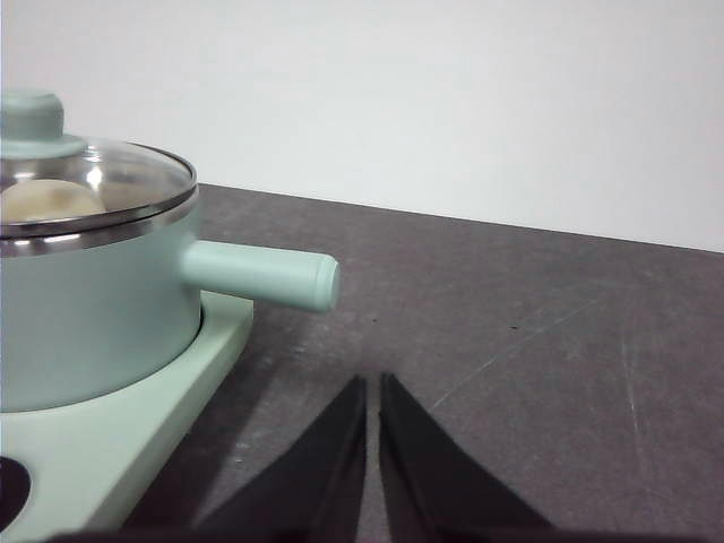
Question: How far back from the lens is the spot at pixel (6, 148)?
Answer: 24.3 cm

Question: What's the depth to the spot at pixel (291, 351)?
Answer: 39.7 cm

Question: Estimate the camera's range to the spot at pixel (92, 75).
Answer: 72.6 cm

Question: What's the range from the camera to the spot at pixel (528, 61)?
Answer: 63.9 cm

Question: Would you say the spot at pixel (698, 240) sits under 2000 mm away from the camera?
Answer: yes

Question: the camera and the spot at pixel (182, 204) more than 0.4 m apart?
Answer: no

